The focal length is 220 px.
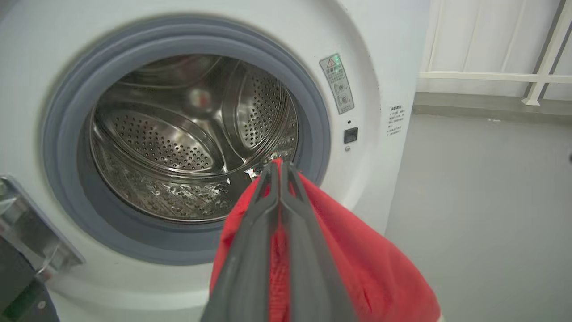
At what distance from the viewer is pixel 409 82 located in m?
0.301

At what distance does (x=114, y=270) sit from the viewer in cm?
30.4

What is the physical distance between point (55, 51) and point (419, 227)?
3.007 feet

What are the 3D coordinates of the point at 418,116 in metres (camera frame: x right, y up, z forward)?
(0.863, 0.250, 1.401)

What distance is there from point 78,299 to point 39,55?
310 mm

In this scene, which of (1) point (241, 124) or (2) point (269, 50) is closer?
(2) point (269, 50)

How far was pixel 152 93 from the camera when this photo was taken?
545mm

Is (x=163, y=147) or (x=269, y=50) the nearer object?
(x=269, y=50)

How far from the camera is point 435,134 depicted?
3.964ft

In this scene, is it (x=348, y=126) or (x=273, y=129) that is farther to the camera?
(x=273, y=129)

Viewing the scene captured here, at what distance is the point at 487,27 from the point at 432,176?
1.175m

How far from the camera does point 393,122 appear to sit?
32.7cm

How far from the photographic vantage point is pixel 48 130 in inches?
7.96

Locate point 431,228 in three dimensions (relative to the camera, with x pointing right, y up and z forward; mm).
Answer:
(491, -244, 727)

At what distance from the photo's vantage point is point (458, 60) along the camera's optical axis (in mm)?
1462

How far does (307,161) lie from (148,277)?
303 mm

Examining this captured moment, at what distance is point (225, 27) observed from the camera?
8.39 inches
